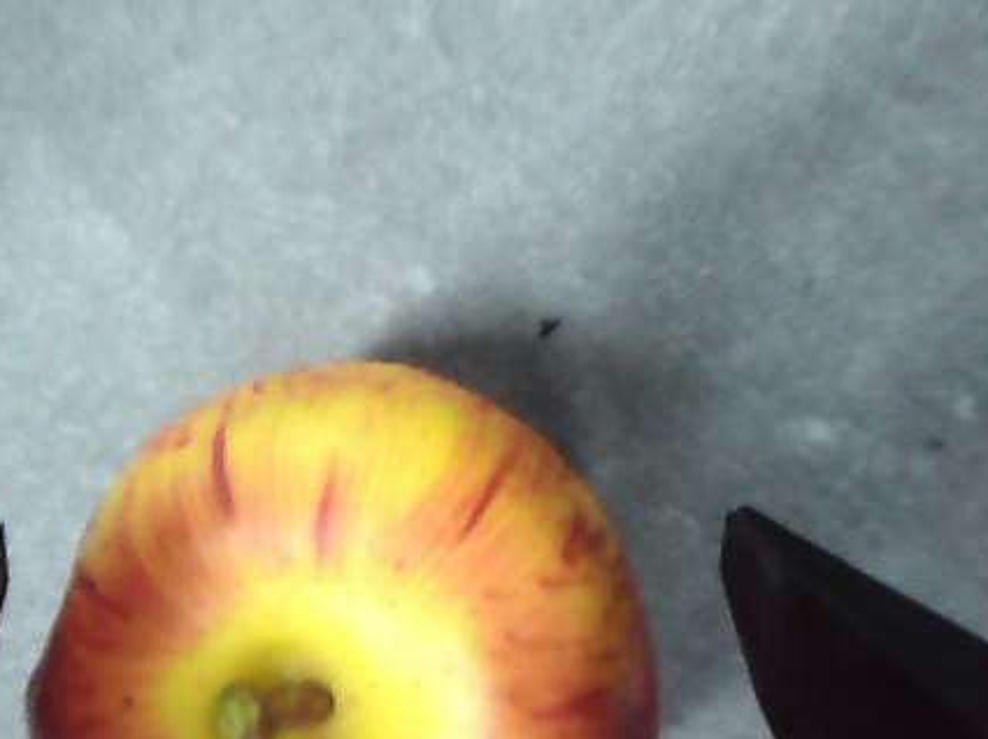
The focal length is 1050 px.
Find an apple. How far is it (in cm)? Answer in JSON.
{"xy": [349, 628], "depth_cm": 10.1}
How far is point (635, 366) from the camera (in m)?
0.161
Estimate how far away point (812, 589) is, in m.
0.101
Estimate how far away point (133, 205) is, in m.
0.175
